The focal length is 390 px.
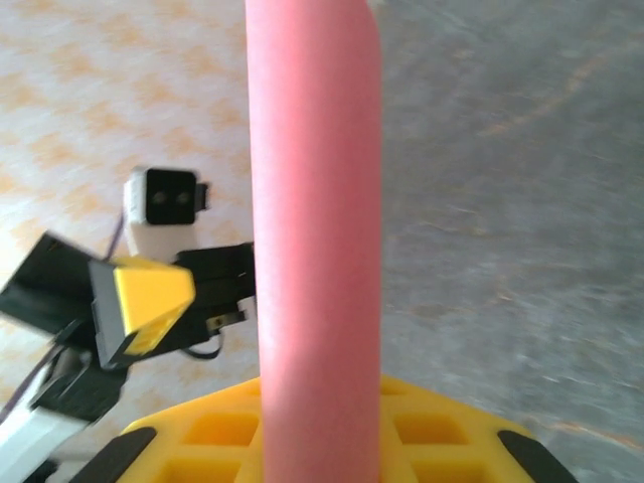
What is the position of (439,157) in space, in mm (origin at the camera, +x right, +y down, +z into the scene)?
(130, -93, 451)

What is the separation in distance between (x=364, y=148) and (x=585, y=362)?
0.930 ft

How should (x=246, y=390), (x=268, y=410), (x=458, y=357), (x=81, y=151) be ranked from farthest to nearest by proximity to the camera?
(x=81, y=151) > (x=458, y=357) > (x=246, y=390) > (x=268, y=410)

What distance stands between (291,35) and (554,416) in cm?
31.1

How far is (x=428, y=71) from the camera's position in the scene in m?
0.512

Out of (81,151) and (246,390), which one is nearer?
(246,390)

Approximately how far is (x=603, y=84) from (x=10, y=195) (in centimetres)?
77.7

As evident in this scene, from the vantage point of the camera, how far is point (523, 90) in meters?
0.357

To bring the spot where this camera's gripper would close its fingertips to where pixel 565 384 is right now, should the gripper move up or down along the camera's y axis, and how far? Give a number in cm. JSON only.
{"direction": "down", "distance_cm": 6.5}

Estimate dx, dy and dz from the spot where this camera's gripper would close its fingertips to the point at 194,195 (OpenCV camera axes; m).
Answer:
(-0.099, -0.067, 0.200)

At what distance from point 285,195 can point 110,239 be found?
0.730 m

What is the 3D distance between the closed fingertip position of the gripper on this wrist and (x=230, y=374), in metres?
0.768

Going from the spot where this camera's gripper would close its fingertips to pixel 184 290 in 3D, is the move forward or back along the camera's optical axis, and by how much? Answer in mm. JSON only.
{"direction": "forward", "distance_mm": 106}

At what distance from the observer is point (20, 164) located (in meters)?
0.613

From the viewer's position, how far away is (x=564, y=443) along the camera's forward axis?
25.8 cm

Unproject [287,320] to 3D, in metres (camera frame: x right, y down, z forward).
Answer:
(-0.005, 0.010, 0.046)

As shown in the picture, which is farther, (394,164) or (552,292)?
(394,164)

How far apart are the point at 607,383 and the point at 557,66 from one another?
0.250 metres

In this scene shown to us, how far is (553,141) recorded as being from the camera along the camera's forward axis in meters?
0.316

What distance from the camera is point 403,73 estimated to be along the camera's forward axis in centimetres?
57.6

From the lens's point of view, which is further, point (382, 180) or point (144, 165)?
point (144, 165)

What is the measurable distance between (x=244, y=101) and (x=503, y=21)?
459mm

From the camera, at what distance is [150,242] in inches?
10.84

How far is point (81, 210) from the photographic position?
2.141 ft

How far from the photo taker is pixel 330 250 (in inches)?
1.79

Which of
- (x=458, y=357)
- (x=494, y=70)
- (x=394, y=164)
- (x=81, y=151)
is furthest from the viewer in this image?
(x=81, y=151)

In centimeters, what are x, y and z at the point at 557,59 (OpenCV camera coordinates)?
(19.6, -15.1, 32.9)
